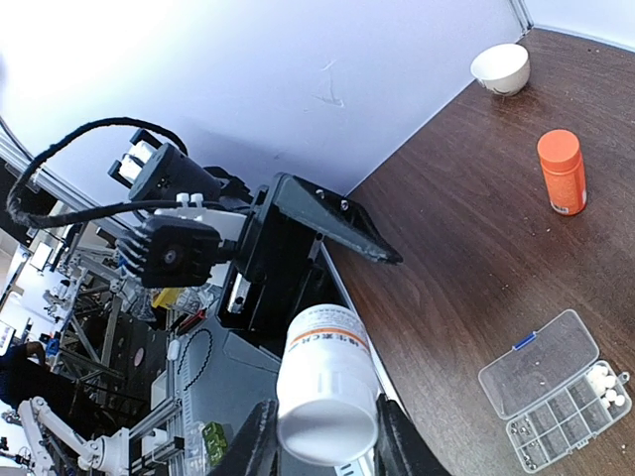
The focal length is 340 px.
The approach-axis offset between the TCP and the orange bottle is 0.255 m.
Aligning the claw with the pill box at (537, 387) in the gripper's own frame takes 0.231 m right and 0.180 m down.
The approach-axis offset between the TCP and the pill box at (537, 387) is 0.136 m.
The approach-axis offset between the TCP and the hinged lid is 0.156 m.
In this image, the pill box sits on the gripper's right.
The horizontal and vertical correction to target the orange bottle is 0.261 m right and 0.057 m up.
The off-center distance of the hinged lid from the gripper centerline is 0.242 m right.
